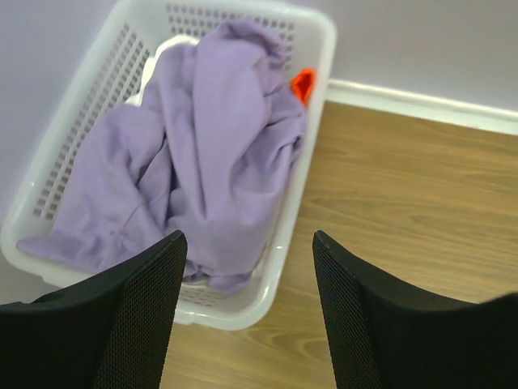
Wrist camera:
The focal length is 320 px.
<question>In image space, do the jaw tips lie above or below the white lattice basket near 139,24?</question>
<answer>Below</answer>
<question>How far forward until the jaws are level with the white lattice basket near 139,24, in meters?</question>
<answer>0.338 m</answer>
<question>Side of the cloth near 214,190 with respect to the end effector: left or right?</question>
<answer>Left</answer>
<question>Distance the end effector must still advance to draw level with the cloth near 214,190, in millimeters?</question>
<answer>117 mm</answer>
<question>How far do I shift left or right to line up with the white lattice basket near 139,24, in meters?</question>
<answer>0.146 m left</answer>
